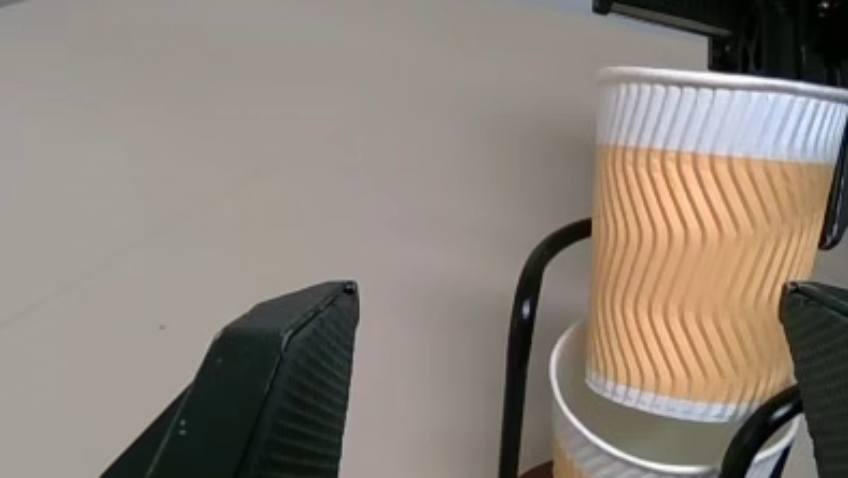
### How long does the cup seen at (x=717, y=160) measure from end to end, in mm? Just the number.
89

